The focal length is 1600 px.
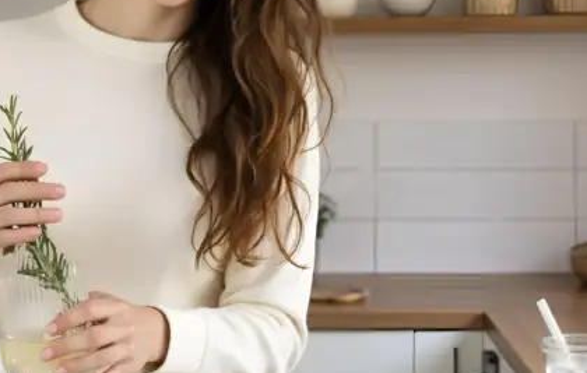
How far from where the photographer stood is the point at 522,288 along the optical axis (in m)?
3.71

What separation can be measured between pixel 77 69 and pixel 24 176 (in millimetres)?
447

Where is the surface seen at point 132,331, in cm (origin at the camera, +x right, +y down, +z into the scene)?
(-17, 15, 165)

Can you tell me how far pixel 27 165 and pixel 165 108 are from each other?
17.4 inches

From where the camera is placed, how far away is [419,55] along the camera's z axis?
390cm

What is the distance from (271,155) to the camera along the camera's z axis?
1955 millimetres

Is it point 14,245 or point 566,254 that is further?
point 566,254

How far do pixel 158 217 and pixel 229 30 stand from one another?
0.27 metres

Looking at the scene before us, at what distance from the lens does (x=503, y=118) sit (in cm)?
391

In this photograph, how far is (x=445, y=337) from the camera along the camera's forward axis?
338 cm

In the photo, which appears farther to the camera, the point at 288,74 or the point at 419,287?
the point at 419,287

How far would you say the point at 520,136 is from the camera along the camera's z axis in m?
3.91

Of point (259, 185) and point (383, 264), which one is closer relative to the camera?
point (259, 185)

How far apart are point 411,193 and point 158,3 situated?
200 cm

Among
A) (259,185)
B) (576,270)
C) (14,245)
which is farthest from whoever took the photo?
(576,270)

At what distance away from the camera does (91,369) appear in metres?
1.60

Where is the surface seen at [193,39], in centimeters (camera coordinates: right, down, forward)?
(-13, -19, 205)

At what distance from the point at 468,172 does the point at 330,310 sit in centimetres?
71

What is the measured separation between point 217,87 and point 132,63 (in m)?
0.11

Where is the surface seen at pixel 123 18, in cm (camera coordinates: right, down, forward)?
(-22, -22, 205)

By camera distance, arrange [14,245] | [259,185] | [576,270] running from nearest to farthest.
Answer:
1. [14,245]
2. [259,185]
3. [576,270]

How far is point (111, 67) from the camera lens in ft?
6.61

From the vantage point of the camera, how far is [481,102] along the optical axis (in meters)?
3.91
